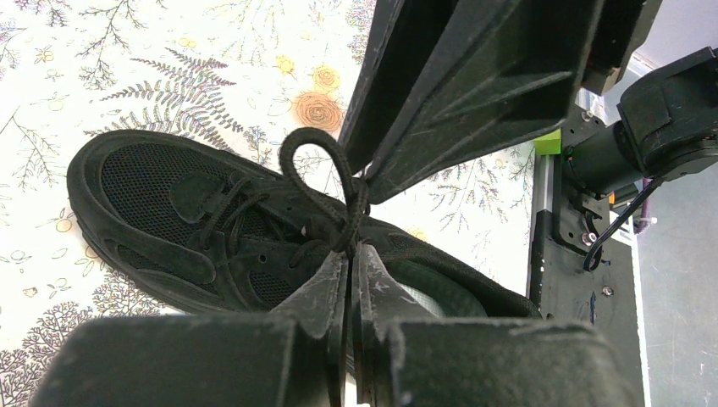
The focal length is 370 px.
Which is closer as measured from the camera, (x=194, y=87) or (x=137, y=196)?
(x=137, y=196)

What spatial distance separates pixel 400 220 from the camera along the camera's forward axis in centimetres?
31.2

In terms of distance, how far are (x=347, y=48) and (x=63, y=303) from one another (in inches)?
12.22

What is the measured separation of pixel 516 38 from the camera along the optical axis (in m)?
0.110

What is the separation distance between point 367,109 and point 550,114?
0.215 ft

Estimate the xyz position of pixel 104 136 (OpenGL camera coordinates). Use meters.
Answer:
(-0.140, 0.039, -0.197)

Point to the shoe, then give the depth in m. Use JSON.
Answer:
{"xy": [161, 213], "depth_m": 0.183}

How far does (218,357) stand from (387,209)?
283 mm

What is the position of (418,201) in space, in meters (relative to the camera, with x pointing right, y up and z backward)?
(0.052, 0.005, -0.326)

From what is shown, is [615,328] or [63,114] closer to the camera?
[63,114]

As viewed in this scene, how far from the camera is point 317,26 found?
1.187ft

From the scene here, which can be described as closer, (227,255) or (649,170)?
(227,255)

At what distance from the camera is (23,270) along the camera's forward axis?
0.685ft

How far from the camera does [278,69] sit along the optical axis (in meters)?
0.326

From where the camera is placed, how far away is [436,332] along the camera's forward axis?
1.27 inches

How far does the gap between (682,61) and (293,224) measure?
0.340 m

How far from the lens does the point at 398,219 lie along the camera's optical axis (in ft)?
1.022

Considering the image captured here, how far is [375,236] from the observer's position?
18.8 centimetres
